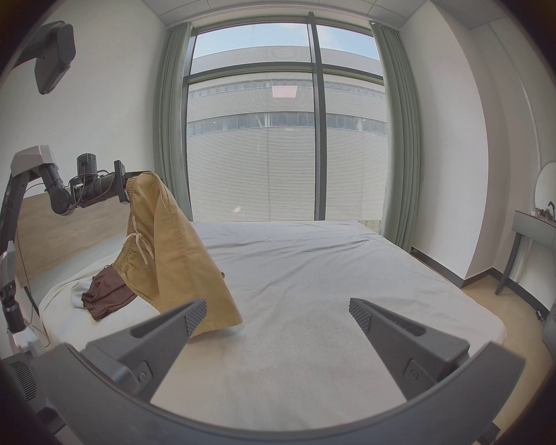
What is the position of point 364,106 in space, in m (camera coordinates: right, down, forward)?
(0.898, -1.197, 1.233)

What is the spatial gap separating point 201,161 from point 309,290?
1607mm

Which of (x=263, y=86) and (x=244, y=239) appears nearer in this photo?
(x=244, y=239)

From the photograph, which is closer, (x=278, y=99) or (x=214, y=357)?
(x=214, y=357)

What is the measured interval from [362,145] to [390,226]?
0.875 metres

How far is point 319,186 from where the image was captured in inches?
56.66

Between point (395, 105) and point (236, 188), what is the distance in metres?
1.874

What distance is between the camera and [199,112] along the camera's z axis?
4.442 ft

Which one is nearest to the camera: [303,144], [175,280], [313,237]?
[175,280]

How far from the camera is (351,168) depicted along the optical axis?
1.395m

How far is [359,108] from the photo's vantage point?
48.98 inches

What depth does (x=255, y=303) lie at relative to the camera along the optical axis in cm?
47.4

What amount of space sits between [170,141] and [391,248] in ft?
6.715

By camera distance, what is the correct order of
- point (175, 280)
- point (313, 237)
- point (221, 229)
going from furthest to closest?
point (221, 229), point (313, 237), point (175, 280)

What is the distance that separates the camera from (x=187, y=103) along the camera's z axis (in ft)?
4.333

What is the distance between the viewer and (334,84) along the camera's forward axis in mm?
1203

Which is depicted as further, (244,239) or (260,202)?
(260,202)

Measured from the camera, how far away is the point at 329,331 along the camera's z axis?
34.9 cm

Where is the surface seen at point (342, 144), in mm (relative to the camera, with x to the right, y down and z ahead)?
(631, -763, 1342)

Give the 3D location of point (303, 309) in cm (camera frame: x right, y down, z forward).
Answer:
(7.9, 26.9, 43.9)

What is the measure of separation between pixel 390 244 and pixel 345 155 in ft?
3.085

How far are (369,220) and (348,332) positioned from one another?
144.8 centimetres

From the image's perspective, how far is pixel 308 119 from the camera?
137.8 cm
